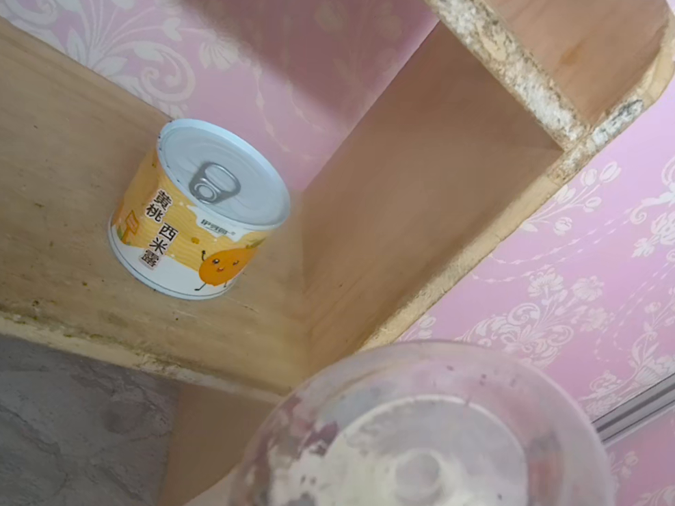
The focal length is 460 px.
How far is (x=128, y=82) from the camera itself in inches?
16.12

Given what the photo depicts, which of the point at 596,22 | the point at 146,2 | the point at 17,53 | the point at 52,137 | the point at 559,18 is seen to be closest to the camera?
the point at 596,22

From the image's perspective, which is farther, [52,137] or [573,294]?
[573,294]

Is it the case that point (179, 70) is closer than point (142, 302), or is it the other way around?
point (142, 302)

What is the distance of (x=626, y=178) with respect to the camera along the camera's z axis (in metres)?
0.454

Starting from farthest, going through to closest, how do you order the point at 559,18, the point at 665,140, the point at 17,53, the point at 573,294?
the point at 573,294, the point at 665,140, the point at 17,53, the point at 559,18

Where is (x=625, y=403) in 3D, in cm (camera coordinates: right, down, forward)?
(51.8, 25.5, 73.7)

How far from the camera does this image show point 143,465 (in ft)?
1.427

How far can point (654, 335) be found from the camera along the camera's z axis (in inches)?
24.60

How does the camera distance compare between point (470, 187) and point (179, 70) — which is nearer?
point (470, 187)

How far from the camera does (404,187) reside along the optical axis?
0.288 metres

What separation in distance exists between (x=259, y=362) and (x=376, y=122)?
0.620 feet

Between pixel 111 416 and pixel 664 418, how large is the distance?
31.93 inches

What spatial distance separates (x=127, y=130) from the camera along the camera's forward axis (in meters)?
0.346

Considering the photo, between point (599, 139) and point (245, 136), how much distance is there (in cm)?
31.8

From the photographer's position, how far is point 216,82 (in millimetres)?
407

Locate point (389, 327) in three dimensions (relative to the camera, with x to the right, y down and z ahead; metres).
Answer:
(0.030, 0.038, 0.250)

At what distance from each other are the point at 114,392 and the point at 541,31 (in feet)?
1.451

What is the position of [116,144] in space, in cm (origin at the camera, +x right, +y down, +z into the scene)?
(-13.4, -6.4, 33.1)

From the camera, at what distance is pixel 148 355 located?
0.826 feet

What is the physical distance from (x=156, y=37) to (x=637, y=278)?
583 mm

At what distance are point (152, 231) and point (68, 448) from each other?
0.247 meters

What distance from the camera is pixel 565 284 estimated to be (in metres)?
0.552
